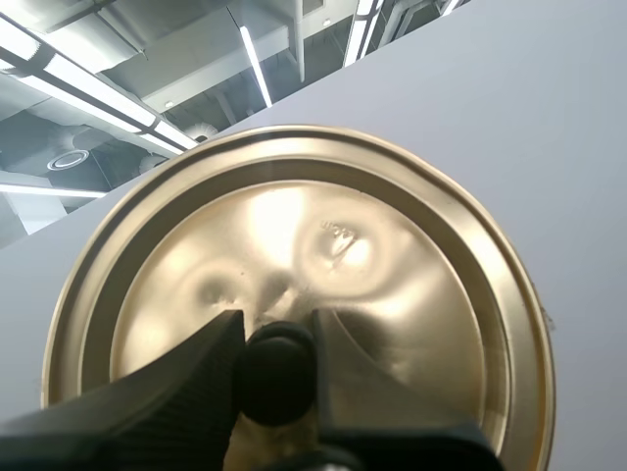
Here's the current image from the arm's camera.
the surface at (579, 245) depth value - 31cm
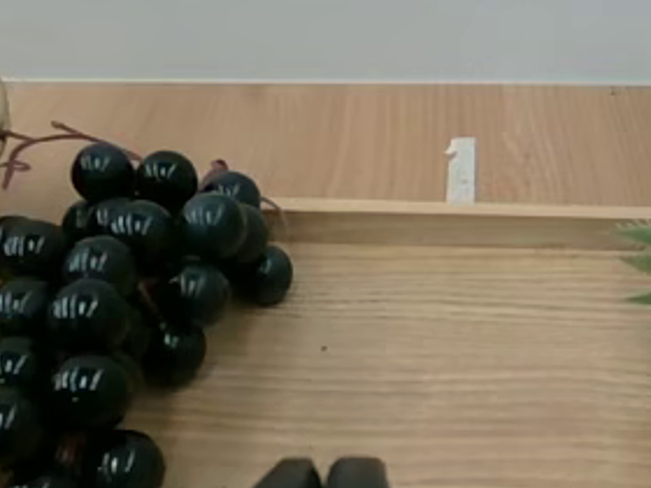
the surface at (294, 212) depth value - 35cm
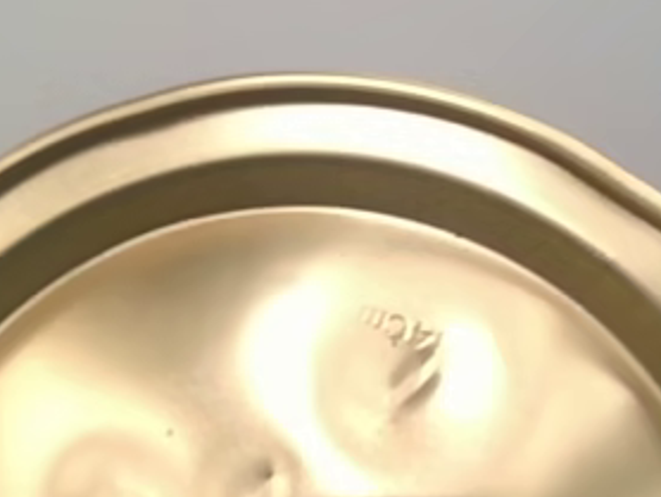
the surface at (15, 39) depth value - 34cm
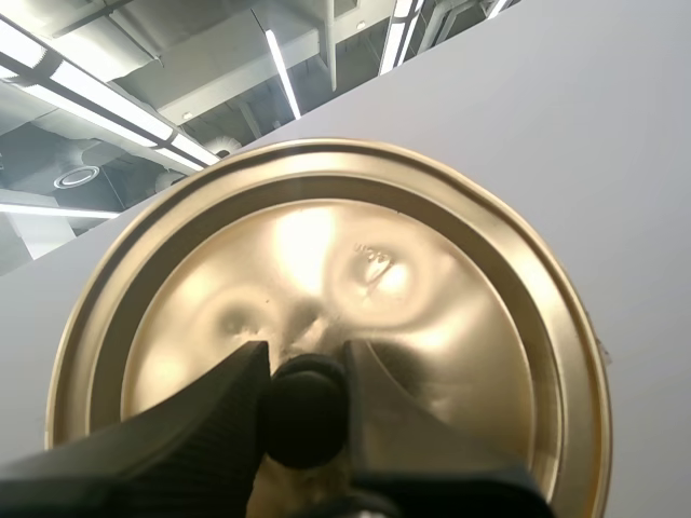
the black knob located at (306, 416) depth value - 11cm
